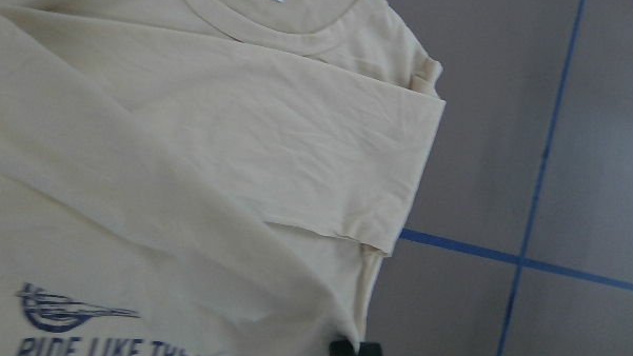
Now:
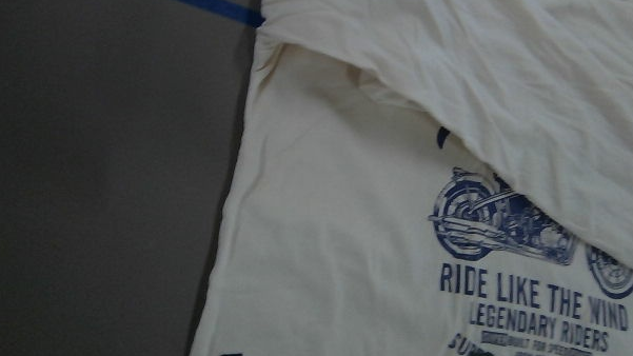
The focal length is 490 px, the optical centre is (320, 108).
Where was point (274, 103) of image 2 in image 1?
out of view
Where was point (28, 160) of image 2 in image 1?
out of view
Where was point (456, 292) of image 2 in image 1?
out of view
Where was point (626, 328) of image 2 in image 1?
out of view
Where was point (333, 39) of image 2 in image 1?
out of view
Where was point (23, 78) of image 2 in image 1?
out of view
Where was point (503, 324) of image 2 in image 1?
out of view
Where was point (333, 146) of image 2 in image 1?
out of view
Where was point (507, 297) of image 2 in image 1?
out of view
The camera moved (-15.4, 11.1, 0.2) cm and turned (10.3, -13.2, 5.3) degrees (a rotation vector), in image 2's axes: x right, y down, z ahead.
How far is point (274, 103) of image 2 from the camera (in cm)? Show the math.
Same point in image 1: out of view, so can't triangulate
Depth ≈ 27.8 cm
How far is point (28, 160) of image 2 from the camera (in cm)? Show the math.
Same point in image 1: out of view, so can't triangulate
Depth ≈ 23.3 cm
